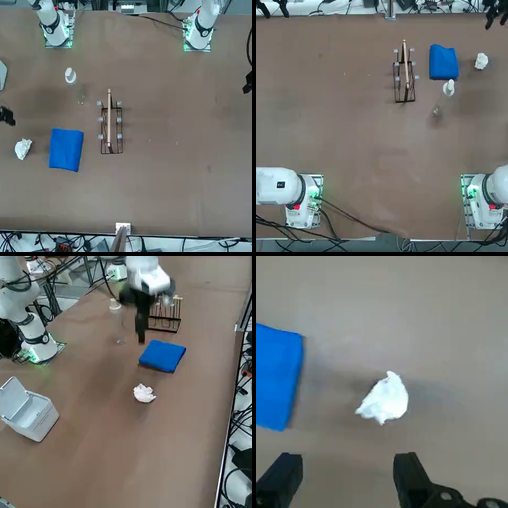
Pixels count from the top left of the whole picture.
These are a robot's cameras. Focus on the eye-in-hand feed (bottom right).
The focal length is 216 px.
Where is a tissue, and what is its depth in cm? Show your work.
Position in the image: (384, 400)
Edge pixels: (374, 418), (402, 382)
Span in pixels = √((402 - 374)² + (418 - 382)²) = 46 px
Actual span ≈ 8.6 cm
Depth = focal length × actual span / span in pixels = 216 × 8.6 / 46 = 40.4 cm
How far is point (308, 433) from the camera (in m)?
0.435
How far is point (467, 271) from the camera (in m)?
0.392
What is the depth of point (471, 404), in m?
0.433
